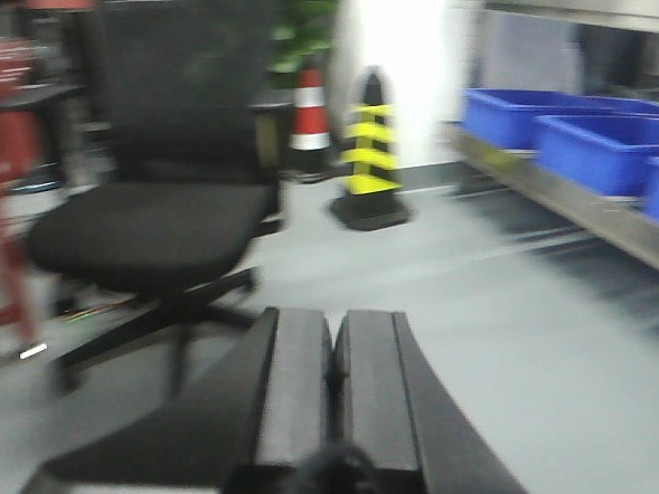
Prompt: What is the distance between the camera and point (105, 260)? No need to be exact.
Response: 41 in

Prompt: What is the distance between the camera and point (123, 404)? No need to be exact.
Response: 53 in

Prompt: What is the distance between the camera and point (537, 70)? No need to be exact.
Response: 101 in

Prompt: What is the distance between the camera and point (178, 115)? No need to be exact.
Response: 58 in

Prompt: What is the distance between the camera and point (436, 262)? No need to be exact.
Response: 79 in

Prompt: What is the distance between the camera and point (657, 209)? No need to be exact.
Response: 59 in

